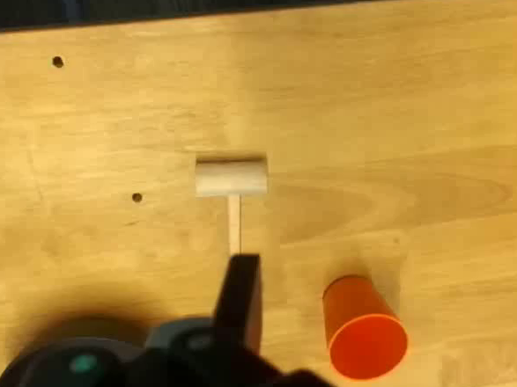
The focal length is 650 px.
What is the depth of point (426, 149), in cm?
60.0
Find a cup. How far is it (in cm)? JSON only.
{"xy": [367, 339], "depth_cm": 62.2}
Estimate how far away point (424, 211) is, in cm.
63.0
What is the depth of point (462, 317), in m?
0.699
